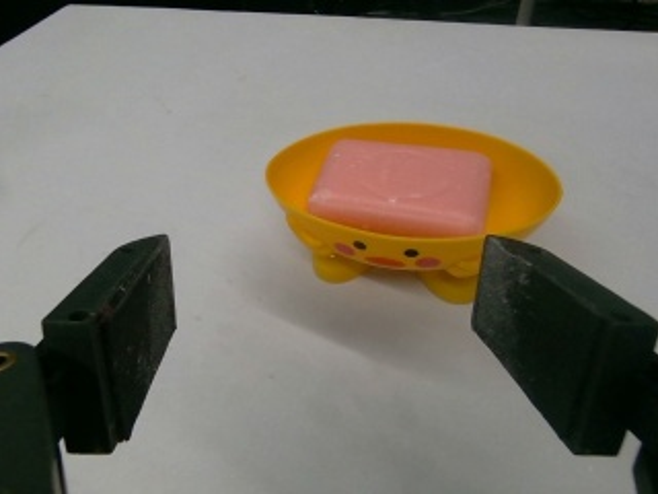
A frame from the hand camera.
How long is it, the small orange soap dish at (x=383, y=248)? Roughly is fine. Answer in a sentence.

It's about 0.12 m long.

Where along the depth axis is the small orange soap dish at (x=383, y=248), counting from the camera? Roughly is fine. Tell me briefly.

Depth: 0.18 m.

